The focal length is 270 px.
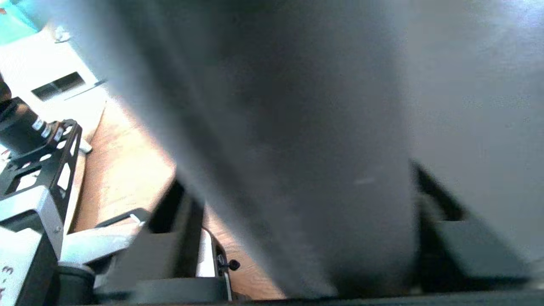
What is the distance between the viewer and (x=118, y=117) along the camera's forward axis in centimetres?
156.5

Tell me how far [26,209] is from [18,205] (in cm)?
1.7

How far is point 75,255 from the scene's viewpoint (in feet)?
2.045

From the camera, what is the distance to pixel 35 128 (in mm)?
539

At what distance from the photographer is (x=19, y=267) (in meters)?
0.389

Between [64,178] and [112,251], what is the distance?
0.202m

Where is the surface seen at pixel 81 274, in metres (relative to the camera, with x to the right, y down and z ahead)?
(-0.342, 0.214, 0.483)

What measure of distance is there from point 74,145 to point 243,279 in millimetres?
520

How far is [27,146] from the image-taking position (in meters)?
0.535

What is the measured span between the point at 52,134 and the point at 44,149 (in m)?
0.038

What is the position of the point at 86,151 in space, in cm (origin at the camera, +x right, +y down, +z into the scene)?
(-94.5, -1.6, 136.8)

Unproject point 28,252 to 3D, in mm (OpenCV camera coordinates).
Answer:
(-370, 147, 409)

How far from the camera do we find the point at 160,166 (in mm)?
1159

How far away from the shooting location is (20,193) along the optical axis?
1.554 ft

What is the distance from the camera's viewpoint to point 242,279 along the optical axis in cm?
73.4

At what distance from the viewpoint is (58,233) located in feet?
1.533

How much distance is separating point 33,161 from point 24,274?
25.4 centimetres
